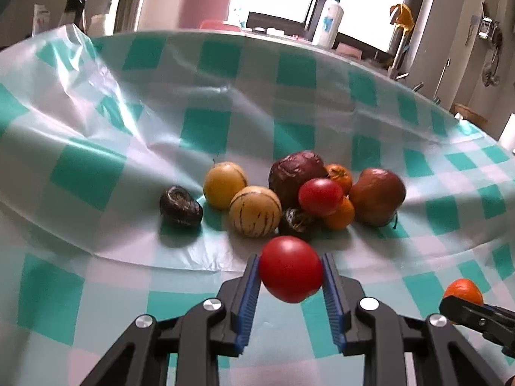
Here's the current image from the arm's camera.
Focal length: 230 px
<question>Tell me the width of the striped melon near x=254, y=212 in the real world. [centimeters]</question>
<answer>4.4 cm</answer>
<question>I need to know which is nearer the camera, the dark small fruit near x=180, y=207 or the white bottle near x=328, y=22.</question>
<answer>the dark small fruit</answer>
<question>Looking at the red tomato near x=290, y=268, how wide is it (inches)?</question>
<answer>1.2 in</answer>
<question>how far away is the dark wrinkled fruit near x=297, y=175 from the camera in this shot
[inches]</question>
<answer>8.8 in</answer>
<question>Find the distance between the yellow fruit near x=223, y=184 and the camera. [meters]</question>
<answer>0.206 m</answer>
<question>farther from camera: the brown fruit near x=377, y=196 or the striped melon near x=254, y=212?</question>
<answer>the brown fruit</answer>
